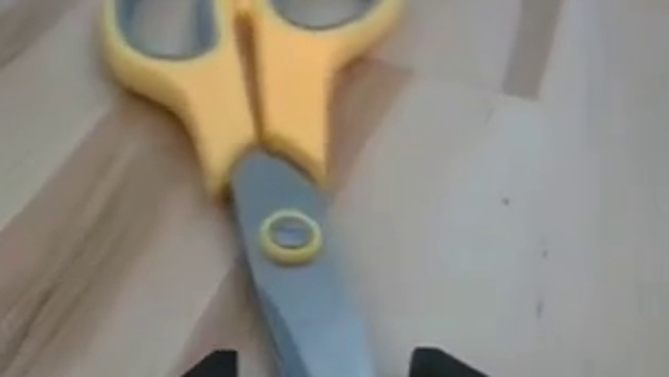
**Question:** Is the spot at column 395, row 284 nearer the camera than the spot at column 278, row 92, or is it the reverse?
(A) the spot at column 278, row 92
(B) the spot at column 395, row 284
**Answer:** (B) the spot at column 395, row 284

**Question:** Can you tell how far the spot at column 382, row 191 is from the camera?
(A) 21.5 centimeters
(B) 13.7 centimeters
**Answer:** (B) 13.7 centimeters

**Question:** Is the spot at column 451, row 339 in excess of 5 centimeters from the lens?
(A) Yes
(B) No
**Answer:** (A) Yes

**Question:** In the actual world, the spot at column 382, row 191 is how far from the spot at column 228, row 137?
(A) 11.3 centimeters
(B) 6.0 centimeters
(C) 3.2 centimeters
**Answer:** (C) 3.2 centimeters

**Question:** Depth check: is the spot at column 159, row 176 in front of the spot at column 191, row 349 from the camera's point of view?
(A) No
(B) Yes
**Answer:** (A) No

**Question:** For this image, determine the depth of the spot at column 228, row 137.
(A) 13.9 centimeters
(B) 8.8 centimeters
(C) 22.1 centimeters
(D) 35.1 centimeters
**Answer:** (A) 13.9 centimeters

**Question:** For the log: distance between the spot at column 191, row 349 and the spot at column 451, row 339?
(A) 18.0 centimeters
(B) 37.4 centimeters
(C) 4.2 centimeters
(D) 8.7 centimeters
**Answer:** (C) 4.2 centimeters

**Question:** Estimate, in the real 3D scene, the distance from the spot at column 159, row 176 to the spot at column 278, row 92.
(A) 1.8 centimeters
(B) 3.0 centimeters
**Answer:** (B) 3.0 centimeters

